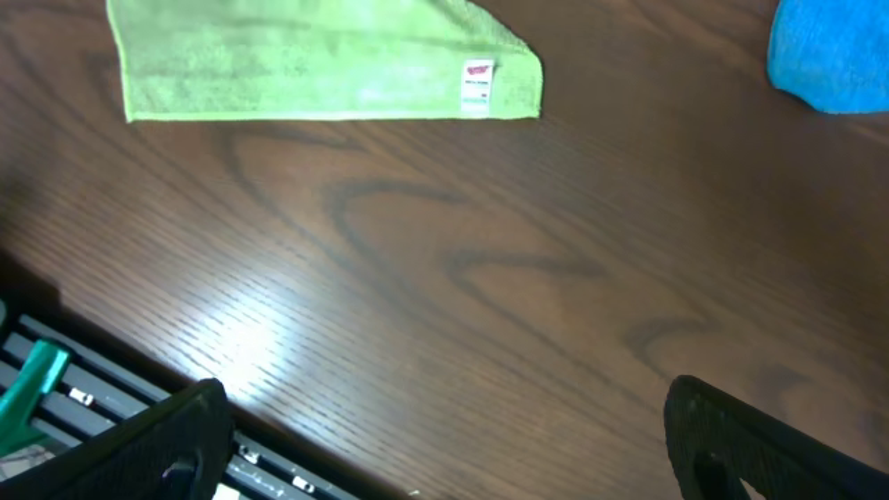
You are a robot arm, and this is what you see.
Along the gripper's pointing direction, how far is the fingertip plane from the blue cloth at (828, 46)? [mm] Answer: 285
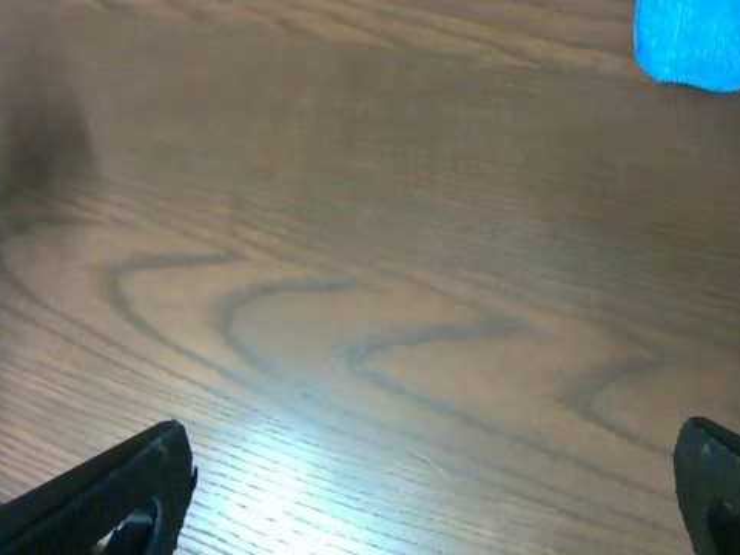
Along the gripper's pointing direction, how far is the fingertip plane from the blue cloth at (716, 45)? [mm] Answer: 283
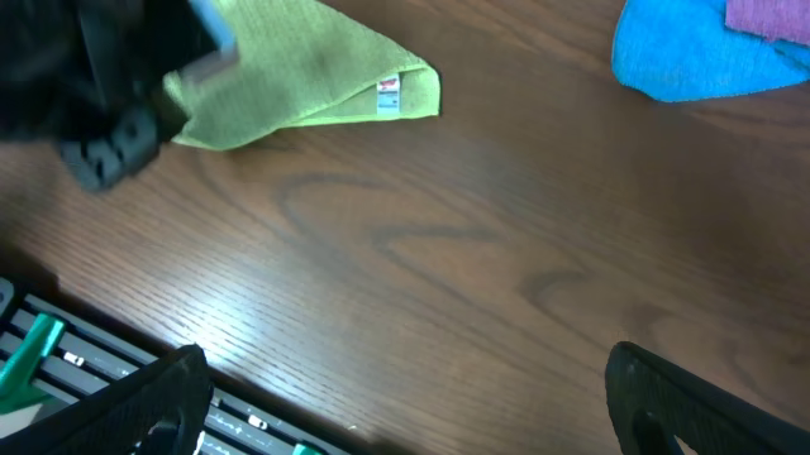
Along the gripper's pointing direction, how far is the fingertip plane from the blue cloth at (687, 61)? [mm] Answer: 337
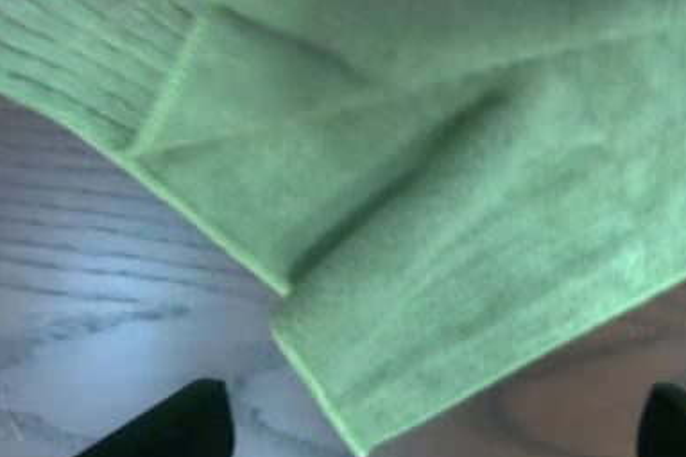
Along the gripper's pointing direction, how far is the fingertip plane from the cloth at (475, 104)? [mm] Answer: 152
